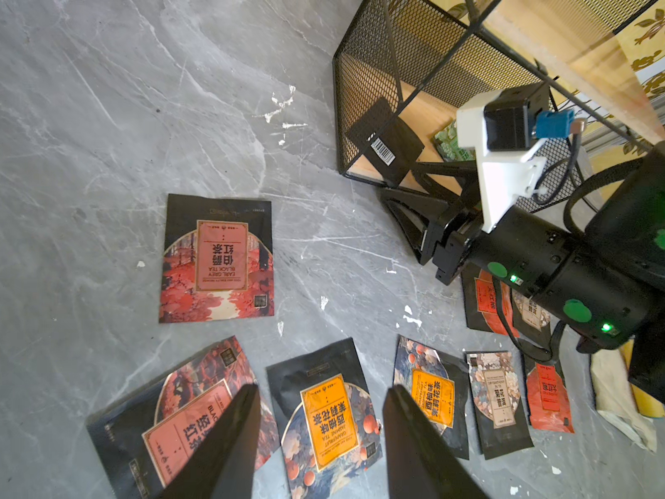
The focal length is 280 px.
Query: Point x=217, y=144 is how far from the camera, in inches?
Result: Roughly 9.2 inches
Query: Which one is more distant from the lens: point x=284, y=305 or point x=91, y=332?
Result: Point x=284, y=305
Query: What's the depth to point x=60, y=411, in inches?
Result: Roughly 5.8 inches
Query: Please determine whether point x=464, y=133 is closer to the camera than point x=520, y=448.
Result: Yes
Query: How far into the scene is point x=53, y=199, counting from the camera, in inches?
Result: Roughly 6.6 inches
